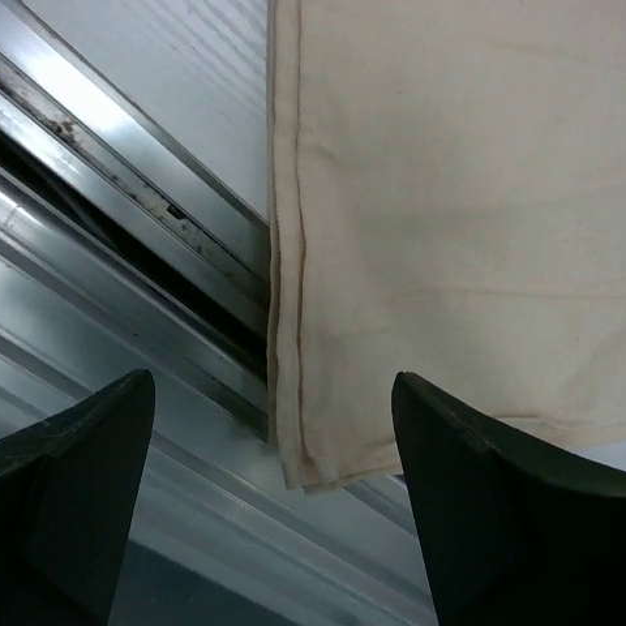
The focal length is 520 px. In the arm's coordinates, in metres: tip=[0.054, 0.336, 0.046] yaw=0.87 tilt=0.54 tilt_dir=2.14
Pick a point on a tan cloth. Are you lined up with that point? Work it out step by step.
Tan cloth: at (483, 189)
Spot straight below the gripper: (245, 323)
Error right in the picture ≈ 0.084 m
Error up in the picture ≈ 0.048 m
Picture right, in the arm's axes = (cos(yaw), sin(yaw)) = (cos(0.87), sin(0.87)) = (0.645, 0.764)
Picture up, in the arm's axes = (-sin(yaw), cos(yaw)) = (-0.764, 0.645)
Move = error right × picture right + error up × picture up = 0.084 × (0.645, 0.764) + 0.048 × (-0.764, 0.645) = (0.018, 0.095) m
Target = tip + move = (0.054, 0.336) + (0.018, 0.095) = (0.072, 0.431) m
Distance to move = √(0.018² + 0.095²) = 0.097 m
Lined up (within 0.02 m)? 0.097 ≥ 0.02, so no
